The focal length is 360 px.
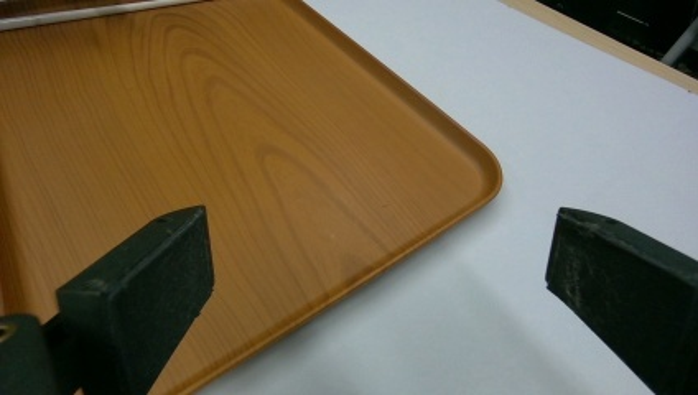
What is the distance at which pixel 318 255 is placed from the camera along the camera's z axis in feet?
0.63

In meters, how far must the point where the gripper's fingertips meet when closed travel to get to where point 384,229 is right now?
0.09

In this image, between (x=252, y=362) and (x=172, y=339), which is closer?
(x=172, y=339)

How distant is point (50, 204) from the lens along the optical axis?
19.7 centimetres

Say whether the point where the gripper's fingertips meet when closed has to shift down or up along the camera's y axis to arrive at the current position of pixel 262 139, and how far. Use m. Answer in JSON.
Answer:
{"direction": "up", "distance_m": 0.046}

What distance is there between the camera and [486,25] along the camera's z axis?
14.84 inches

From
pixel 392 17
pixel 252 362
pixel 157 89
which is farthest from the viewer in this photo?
pixel 392 17

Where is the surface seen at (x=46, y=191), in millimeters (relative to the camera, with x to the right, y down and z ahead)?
(-172, -3, 203)

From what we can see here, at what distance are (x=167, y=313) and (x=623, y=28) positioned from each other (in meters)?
2.15

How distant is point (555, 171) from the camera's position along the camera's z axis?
24.9 cm

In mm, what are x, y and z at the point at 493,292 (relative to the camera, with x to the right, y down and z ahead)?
(77, 50, 189)

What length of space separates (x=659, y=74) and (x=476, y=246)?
33.0 centimetres

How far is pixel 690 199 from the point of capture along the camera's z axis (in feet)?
0.79

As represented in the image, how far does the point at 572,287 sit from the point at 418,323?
3.82 inches

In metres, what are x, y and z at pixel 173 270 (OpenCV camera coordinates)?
(-0.036, 0.015, 0.073)

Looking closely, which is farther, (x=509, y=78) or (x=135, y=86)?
(x=509, y=78)

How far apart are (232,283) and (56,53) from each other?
0.26m

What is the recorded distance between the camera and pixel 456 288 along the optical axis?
0.19 m

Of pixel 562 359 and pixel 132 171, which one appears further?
pixel 132 171

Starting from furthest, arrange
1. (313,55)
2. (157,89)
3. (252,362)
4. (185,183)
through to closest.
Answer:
(313,55) > (157,89) > (185,183) > (252,362)

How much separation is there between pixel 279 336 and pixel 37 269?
127 millimetres

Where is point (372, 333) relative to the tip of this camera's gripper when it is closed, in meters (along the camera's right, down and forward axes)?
(0.003, 0.059, 0.058)

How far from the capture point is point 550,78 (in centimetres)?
32.1

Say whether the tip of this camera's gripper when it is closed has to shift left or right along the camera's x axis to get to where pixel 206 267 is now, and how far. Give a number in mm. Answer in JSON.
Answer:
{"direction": "left", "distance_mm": 43}

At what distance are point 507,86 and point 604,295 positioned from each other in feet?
0.88

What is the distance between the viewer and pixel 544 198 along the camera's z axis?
232 millimetres

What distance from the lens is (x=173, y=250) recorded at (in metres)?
0.07
